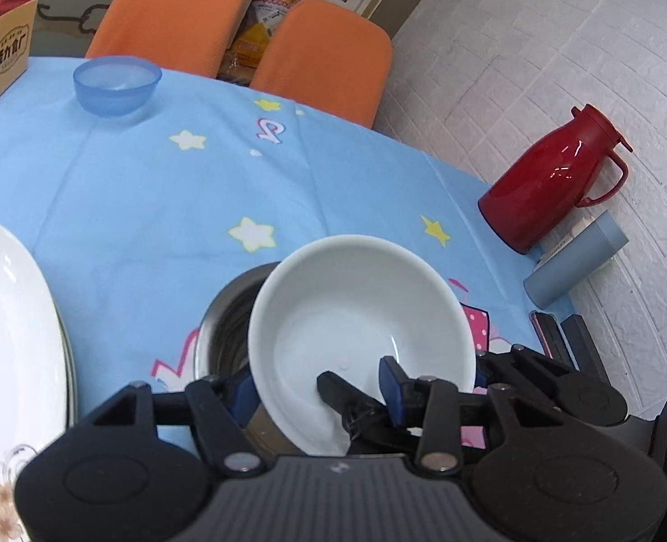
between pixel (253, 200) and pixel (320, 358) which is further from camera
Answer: pixel (253, 200)
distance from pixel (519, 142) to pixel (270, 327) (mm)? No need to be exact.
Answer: around 737mm
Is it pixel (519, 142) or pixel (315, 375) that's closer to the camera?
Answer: pixel (315, 375)
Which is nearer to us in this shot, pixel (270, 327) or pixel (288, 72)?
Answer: pixel (270, 327)
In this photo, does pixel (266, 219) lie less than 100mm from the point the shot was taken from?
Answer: no
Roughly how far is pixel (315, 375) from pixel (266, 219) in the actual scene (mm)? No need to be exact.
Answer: around 164mm
